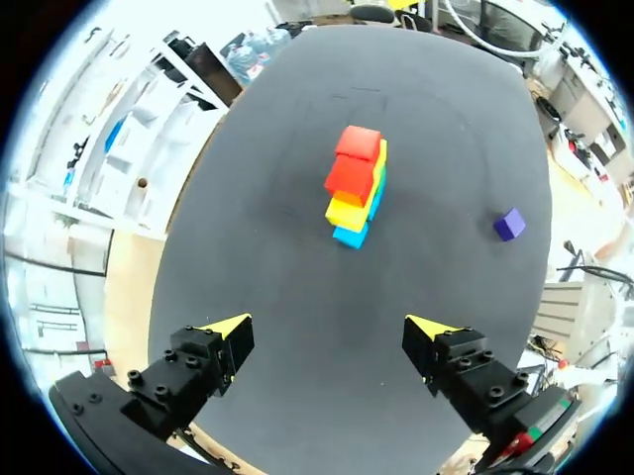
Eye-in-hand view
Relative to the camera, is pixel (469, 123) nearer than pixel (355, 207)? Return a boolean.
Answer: False
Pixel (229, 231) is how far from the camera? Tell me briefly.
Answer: Depth: 0.310 meters.
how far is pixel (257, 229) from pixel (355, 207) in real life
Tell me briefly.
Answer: Straight line: 0.176 meters.
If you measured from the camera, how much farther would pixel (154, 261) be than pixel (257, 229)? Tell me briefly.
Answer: It's 1.039 meters deeper.
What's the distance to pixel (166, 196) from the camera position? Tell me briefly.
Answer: Close to 1.159 meters.
